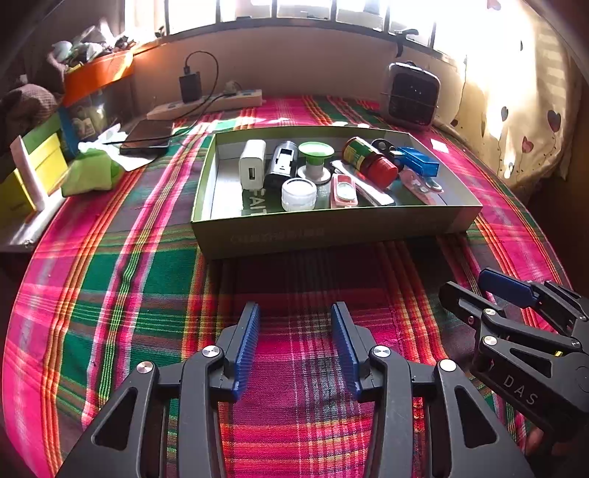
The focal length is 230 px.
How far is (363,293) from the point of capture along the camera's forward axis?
0.457ft

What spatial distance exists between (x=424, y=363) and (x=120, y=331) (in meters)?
0.195

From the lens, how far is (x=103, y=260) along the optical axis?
145 mm

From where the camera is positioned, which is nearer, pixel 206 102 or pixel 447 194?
pixel 447 194

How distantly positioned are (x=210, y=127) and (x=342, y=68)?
380 millimetres

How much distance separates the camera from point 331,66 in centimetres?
42.3

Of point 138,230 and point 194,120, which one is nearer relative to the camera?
point 138,230

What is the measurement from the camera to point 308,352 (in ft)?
0.377

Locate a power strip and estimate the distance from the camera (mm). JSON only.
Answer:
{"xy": [209, 104], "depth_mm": 346}

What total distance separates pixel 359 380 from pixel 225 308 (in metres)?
0.090

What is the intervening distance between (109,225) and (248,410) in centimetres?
20.9

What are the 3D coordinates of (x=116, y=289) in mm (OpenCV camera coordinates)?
(-133, 30, 131)

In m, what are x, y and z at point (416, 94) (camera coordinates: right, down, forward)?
(0.233, -0.296, 0.310)

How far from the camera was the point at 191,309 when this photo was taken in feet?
0.418

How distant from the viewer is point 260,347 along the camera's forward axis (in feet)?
0.380

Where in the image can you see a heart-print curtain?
[515,121]

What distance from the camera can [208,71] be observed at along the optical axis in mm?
410

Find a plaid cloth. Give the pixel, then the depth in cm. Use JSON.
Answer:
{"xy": [122, 279], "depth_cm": 13.6}

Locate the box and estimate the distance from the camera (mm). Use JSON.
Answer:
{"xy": [331, 228], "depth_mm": 143}

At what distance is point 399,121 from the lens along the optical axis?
14.24 inches

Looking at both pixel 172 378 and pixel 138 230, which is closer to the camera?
pixel 172 378
